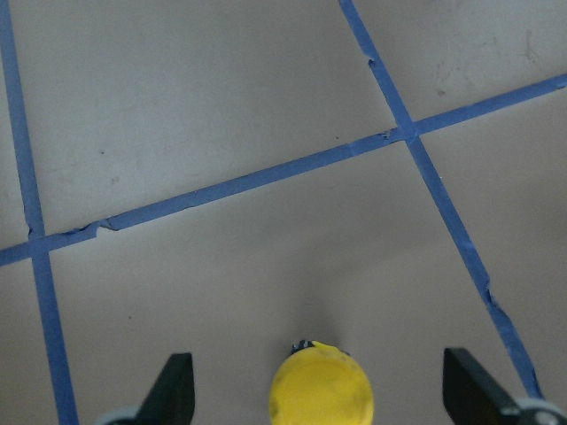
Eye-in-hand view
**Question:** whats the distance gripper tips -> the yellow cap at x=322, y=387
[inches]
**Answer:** 0.6

